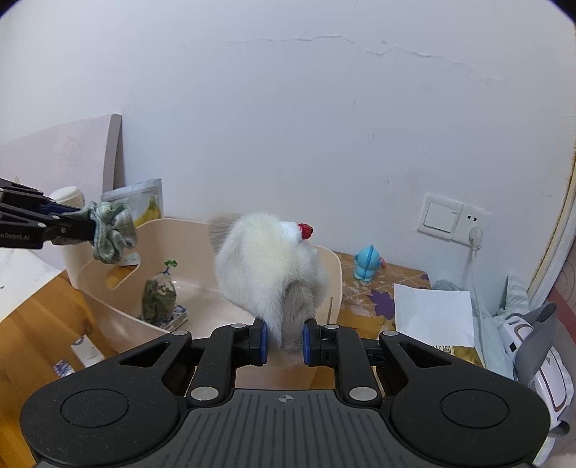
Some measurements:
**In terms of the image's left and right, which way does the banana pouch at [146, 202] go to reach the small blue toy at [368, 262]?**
Right

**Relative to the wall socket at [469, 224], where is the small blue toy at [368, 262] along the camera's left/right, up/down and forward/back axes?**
254 millimetres to the left; 80 millimetres down; 6 millimetres back

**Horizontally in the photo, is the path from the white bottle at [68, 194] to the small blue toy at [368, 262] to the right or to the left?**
Right

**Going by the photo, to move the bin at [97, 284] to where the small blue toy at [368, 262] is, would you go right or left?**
Right

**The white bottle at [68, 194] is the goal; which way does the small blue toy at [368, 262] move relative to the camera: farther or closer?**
Closer

